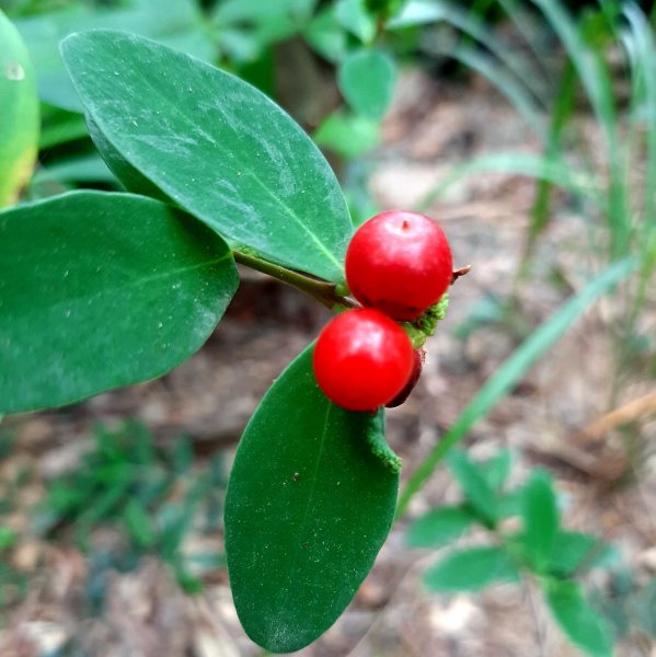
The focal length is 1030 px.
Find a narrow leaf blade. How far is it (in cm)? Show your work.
Pixel: (306, 509)
Opposite edges: (284, 652), (310, 349)
Size in the image = √((310 - 284)² + (652 - 349)²) = 304 px
True size ≈ 2.6 cm
Depth = focal length · true size / size in the image = 1030 · 2.6 / 304 = 8.8 cm
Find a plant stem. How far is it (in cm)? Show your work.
Pixel: (297, 280)
Opposite edges: (232, 252), (354, 306)
Size in the image = √((354 - 232)² + (306 - 252)²) = 133 px
True size ≈ 1.2 cm
Depth = focal length · true size / size in the image = 1030 · 1.2 / 133 = 9.3 cm
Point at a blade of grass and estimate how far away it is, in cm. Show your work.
Pixel: (515, 372)
Opposite edges: (396, 517), (624, 258)
Size in the image = √((624 - 396)² + (517 - 258)²) = 345 px
True size ≈ 6.0 cm
Depth = focal length · true size / size in the image = 1030 · 6.0 / 345 = 17.9 cm
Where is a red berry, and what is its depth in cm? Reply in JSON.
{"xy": [399, 264], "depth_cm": 8.3}
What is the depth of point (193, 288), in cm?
8.6
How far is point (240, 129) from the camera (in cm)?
8.9
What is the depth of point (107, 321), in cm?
8.0
